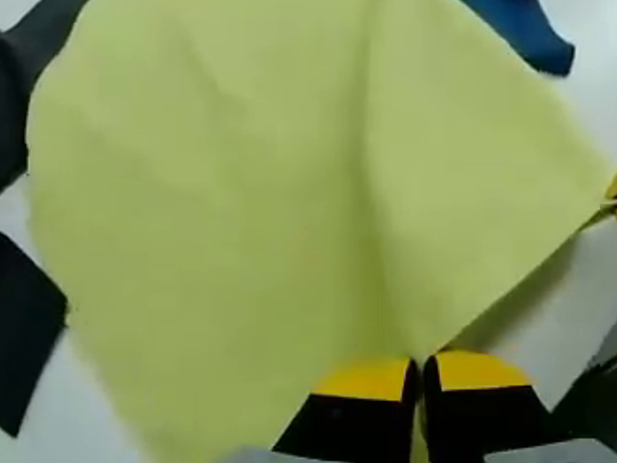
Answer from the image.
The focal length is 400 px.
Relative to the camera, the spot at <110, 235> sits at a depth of 7.0 in.
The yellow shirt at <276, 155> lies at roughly 7.8 in from the camera.
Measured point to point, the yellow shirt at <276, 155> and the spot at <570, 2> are 13.2 in apart.
